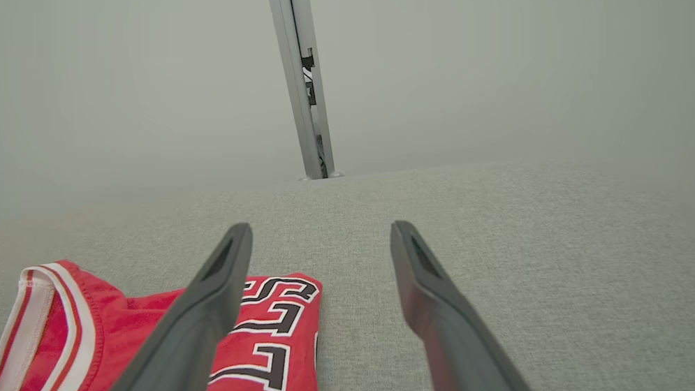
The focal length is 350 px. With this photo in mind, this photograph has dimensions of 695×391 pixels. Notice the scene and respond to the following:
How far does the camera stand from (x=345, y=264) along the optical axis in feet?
0.99

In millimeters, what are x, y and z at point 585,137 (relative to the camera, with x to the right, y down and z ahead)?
(476, -116, 723)

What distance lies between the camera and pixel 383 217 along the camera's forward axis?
0.36 metres

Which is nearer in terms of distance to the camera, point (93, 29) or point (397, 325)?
point (397, 325)

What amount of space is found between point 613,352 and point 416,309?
0.20 metres

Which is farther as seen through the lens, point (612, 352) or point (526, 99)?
point (526, 99)

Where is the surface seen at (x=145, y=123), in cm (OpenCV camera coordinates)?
(-43.4, -15.4, 69.5)

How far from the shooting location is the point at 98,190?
767mm

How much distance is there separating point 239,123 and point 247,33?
0.590 ft

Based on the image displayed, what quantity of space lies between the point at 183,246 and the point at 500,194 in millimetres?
339

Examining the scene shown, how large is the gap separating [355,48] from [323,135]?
0.19 m

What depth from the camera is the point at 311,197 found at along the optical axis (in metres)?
0.41

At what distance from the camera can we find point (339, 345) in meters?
0.23

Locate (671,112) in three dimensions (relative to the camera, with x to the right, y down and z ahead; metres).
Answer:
(0.623, -0.161, 0.690)

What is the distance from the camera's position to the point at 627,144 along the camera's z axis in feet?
2.39

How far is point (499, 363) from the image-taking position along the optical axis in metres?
0.07

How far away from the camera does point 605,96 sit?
68.0 cm

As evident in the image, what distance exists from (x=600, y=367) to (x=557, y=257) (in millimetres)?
95

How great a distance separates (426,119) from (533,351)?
0.55 meters

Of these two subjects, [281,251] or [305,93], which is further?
[305,93]

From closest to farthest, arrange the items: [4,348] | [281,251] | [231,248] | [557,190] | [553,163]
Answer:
1. [231,248]
2. [4,348]
3. [281,251]
4. [557,190]
5. [553,163]

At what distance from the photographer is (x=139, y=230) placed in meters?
0.40

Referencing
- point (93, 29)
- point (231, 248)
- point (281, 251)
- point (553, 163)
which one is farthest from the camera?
point (93, 29)
